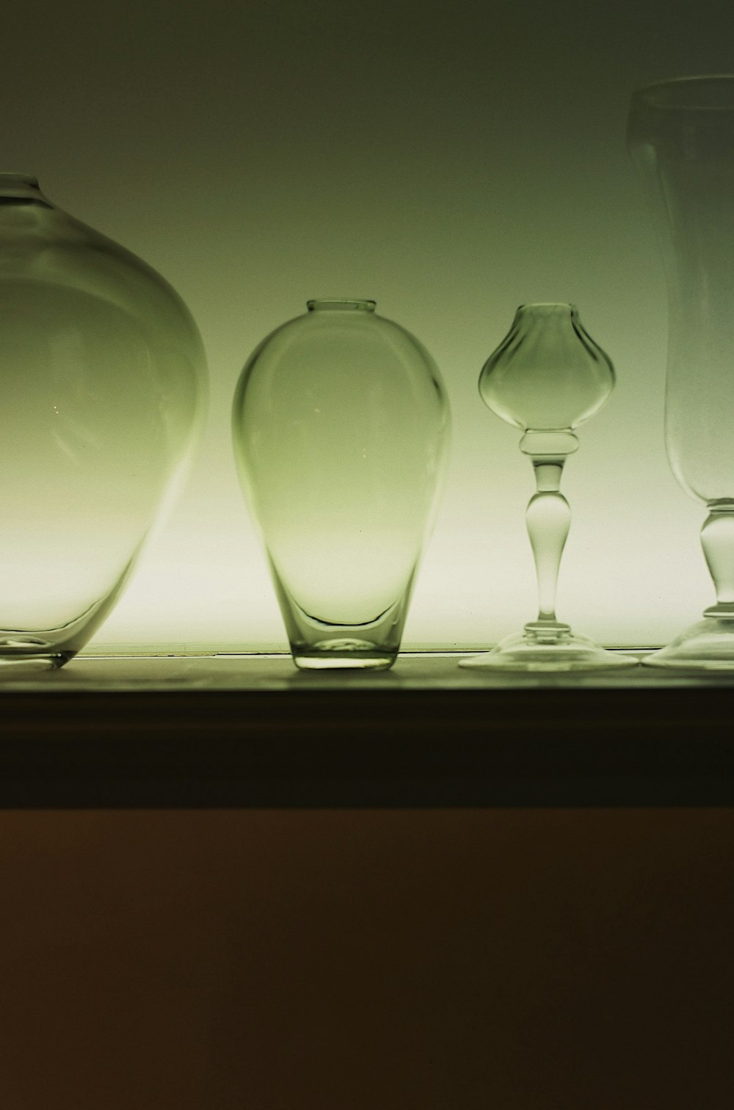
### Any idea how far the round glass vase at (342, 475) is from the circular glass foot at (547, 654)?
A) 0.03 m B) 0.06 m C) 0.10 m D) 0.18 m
D) 0.18 m

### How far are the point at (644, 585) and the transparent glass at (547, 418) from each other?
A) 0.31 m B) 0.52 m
A) 0.31 m

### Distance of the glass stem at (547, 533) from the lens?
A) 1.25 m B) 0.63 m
A) 1.25 m

